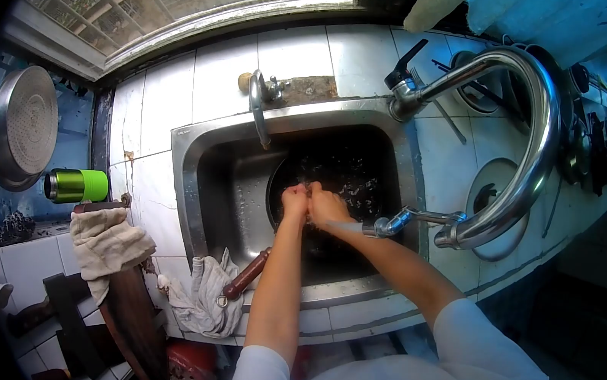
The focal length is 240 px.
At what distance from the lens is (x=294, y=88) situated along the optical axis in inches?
16.78

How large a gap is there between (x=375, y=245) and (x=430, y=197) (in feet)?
0.537

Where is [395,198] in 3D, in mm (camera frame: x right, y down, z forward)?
(190, 19, 461)

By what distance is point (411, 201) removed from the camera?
43.2 cm

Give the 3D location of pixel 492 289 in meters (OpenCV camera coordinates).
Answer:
(0.489, 0.273, 0.428)

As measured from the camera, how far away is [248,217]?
66.1cm

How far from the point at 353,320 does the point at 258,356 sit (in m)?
0.271

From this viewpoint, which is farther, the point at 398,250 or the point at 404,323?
the point at 404,323

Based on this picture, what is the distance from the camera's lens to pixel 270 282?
13.75 inches

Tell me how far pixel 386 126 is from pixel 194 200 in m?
0.422

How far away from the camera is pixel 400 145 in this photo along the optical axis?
43.5cm

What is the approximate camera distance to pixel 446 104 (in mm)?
414

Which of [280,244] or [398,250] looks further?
[280,244]

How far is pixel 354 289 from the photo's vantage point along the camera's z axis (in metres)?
0.443

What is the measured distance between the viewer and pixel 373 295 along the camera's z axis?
0.436 meters

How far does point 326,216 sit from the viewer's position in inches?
17.58

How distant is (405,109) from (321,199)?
0.238 m

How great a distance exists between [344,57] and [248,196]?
44.4 cm

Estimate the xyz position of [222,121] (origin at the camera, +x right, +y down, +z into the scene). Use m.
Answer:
(-0.165, -0.133, 0.437)

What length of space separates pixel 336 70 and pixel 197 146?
1.059 feet
